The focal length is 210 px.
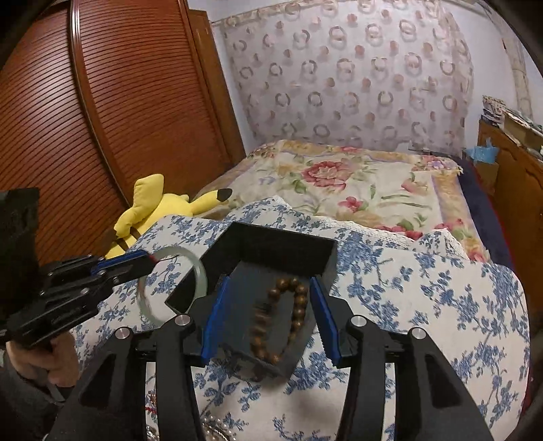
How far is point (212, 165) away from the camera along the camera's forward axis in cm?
121.4

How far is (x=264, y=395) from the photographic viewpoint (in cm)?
14.3

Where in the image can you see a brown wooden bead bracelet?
(299, 312)

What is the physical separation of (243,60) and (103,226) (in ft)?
6.372

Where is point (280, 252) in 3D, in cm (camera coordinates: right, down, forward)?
(1.1, 2.7, 23.5)

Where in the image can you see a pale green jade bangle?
[200,275]

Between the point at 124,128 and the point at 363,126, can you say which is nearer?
the point at 124,128

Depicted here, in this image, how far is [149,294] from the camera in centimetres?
26.5

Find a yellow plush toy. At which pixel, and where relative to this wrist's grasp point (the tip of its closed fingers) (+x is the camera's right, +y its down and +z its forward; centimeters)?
(153, 207), offset (-38.9, -10.8, 48.5)

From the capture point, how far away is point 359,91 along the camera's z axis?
1403mm

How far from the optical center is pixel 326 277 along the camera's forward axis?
0.174 metres

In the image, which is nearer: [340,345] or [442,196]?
[340,345]

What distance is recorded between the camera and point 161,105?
0.794 meters

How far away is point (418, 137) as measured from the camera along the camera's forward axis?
1.396m

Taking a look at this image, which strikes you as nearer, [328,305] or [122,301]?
[328,305]

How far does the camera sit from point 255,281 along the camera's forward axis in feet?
0.811

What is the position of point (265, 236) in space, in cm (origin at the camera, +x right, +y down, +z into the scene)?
(-0.6, 0.8, 23.4)

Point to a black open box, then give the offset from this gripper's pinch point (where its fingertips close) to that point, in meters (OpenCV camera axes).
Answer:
(282, 248), offset (0.012, -0.016, 0.101)

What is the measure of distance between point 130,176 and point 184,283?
0.807 metres

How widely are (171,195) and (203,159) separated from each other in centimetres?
54.2

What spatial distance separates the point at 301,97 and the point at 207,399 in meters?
2.095
